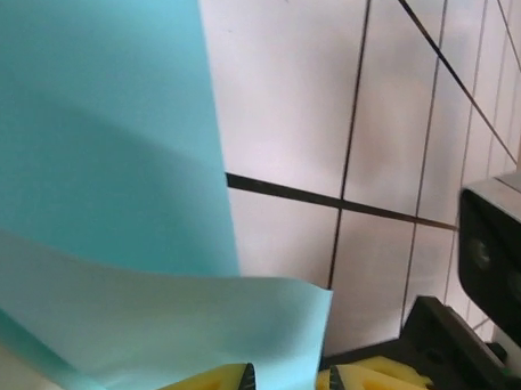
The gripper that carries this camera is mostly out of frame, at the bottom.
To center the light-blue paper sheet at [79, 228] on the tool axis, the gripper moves 4.2 centimeters to the left and 3.2 centimeters up.
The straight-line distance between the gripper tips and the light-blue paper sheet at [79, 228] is 5.4 centimeters.
